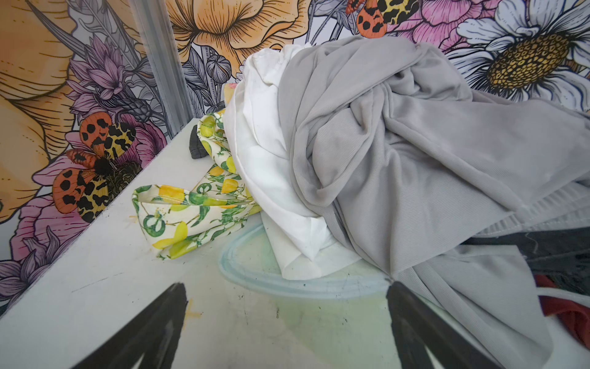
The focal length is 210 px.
Is the separation between the spot at (153, 136) and the camera under 860mm? Answer: Yes
What is the true 3D distance from the spot at (223, 177) to the spot at (358, 202)? Use mm. Answer: About 172mm.
Are the camera and the spot at (501, 218) separated by more than 300mm? Answer: No
What's the camera's distance to the spot at (406, 226)? Use mm. Answer: I'd say 173mm.
Camera distance of the spot at (223, 177)? Use mm. Answer: Approximately 273mm.
please estimate depth for the spot at (307, 201)
Use mm. Answer: Close to 203mm.
More than 320mm between the camera and the spot at (358, 202)? Answer: No
What's the depth of the spot at (299, 33) in this frame? Use mm. Answer: Roughly 363mm.
